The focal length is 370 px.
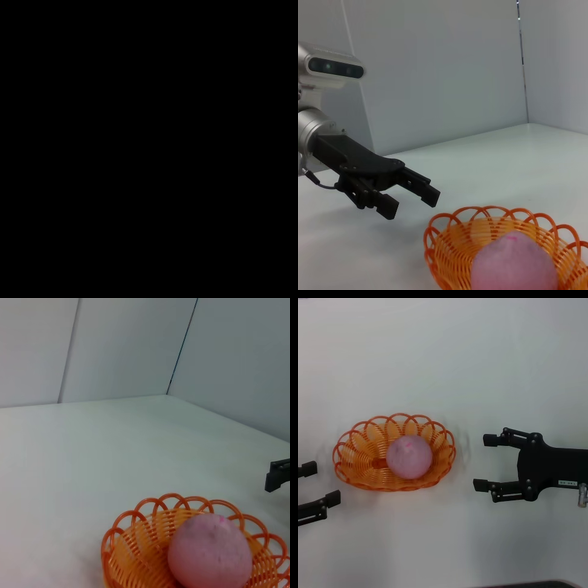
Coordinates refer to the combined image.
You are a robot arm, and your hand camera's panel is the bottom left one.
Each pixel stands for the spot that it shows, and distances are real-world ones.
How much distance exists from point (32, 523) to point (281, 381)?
648mm

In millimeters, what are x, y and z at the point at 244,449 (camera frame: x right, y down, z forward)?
(178, 13, 668)

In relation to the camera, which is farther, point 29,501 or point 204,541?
point 29,501

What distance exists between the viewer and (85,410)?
0.63 metres

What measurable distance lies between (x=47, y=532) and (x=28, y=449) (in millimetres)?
155

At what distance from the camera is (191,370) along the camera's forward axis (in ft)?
2.88

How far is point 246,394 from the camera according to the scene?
0.83 meters

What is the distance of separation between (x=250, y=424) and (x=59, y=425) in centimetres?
47.6

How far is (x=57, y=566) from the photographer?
27.2 cm

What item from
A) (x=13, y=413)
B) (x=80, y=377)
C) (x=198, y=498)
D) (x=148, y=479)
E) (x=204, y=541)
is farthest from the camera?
(x=80, y=377)

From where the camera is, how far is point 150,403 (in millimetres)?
794

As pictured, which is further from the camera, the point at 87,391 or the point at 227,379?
the point at 227,379

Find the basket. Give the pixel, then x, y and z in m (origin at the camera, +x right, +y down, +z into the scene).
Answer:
[137, 540], at (-0.006, 0.076, 0.287)

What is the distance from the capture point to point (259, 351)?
31.54 inches

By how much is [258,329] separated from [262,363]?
72 millimetres

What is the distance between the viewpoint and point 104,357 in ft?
2.17

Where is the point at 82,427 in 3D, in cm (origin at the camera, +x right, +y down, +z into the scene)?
(-9.4, -2.3, 54.7)

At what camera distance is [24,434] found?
468 mm
